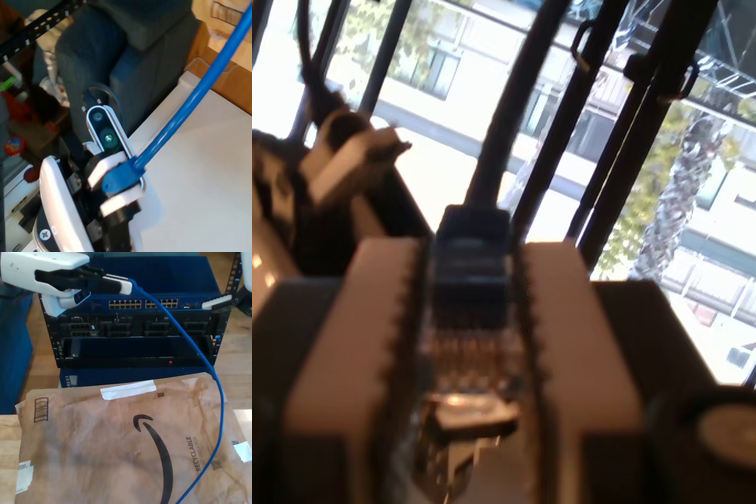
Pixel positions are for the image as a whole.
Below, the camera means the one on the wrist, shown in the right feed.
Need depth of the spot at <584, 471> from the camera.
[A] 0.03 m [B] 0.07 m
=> [B]
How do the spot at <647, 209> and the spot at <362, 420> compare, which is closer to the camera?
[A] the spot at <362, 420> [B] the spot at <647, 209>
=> [A]
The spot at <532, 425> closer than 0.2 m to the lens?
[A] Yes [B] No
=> [A]
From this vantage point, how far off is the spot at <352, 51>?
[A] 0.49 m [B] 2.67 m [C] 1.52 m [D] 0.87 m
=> [B]
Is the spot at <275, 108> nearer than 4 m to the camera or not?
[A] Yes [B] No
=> [A]
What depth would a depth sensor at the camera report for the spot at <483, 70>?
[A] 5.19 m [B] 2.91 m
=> [B]
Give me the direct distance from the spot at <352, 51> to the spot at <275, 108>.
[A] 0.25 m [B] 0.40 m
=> [B]
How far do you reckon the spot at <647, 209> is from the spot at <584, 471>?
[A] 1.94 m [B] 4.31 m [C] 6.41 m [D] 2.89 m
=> [D]
